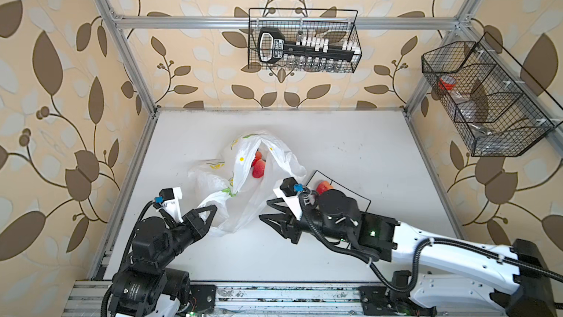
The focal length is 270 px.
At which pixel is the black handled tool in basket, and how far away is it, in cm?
(272, 47), 86.0 cm
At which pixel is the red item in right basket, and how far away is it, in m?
(444, 86), 0.902 m
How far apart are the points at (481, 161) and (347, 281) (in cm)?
58.1
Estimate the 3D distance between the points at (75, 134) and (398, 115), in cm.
124.4
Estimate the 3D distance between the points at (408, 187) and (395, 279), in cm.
39.5
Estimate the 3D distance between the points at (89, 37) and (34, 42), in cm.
22.6
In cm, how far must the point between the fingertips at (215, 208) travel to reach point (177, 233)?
12.9
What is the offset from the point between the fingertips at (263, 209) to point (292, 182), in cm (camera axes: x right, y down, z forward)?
6.1, -8.3, -9.6
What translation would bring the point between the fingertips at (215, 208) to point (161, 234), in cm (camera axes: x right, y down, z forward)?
-7.3, 0.3, -18.4
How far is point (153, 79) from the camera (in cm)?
115.5
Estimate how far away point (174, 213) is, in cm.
63.9
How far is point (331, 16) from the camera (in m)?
0.938
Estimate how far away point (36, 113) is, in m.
0.650
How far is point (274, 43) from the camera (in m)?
0.848
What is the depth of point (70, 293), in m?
0.770
